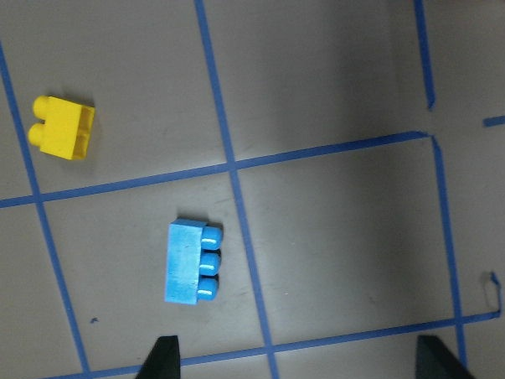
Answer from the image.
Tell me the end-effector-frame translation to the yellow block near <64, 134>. Should be 0.239 m to the left, 0.104 m up and 0.277 m forward.
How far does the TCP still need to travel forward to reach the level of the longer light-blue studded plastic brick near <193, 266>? Looks like 0.275 m.
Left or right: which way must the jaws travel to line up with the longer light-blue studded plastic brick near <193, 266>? Going by the photo, left.
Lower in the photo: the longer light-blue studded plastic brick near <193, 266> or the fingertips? The fingertips are lower in the photo.
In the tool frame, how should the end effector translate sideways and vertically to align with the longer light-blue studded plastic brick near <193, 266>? The in-plane displacement from the gripper axis to the longer light-blue studded plastic brick near <193, 266> amounts to 0.100 m to the left and 0.044 m down.
